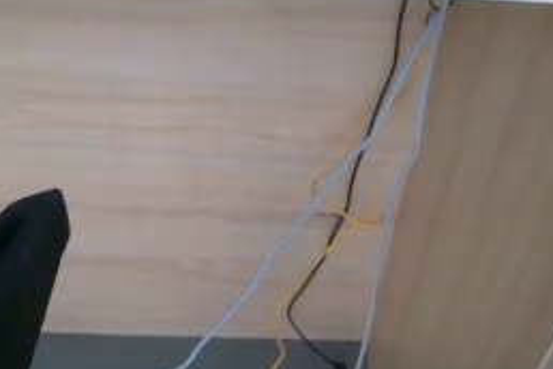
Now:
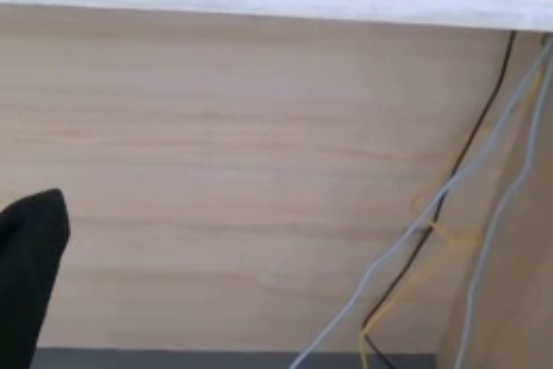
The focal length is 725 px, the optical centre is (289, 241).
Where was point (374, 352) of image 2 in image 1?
[298, 338]
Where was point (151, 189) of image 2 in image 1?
[61, 169]
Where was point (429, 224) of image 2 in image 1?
[342, 208]
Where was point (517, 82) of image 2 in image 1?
[411, 51]
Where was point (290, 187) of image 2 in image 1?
[199, 168]
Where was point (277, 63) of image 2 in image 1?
[171, 41]
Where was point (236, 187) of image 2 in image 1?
[146, 168]
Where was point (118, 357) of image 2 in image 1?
[48, 339]
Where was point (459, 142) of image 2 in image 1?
[363, 123]
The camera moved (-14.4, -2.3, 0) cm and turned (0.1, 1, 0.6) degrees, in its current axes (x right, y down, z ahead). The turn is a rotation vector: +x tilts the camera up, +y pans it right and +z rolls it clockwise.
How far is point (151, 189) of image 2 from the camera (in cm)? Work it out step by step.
In image 1: (61, 169)
Lens distortion: small
Without the rotation = (61, 169) rotated by (-0.1, -1, -0.6) degrees = (46, 172)
Disparity in x = 46 - 151 = -105 px
Pixels from centre = 46 - 289 = -243 px
Depth = (focal length · move right - pixels from centre · move ahead) / disparity = (725 · (-14.4) - (-243) · 0) / (-105) = (-10440 - 0) / (-105) = -10440 / (-105) = 99.4 cm
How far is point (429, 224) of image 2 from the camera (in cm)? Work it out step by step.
In image 1: (342, 208)
Lens distortion: small
Without the rotation = (342, 208) rotated by (-0.1, -1, -0.6) degrees = (329, 209)
Disparity in x = 329 - 429 = -100 px
Pixels from centre = 329 - 289 = 40 px
Depth = (focal length · move right - pixels from centre · move ahead) / disparity = (725 · (-14.4) - 40 · 0) / (-100) = (-10440 - 0) / (-100) = -10440 / (-100) = 104.4 cm
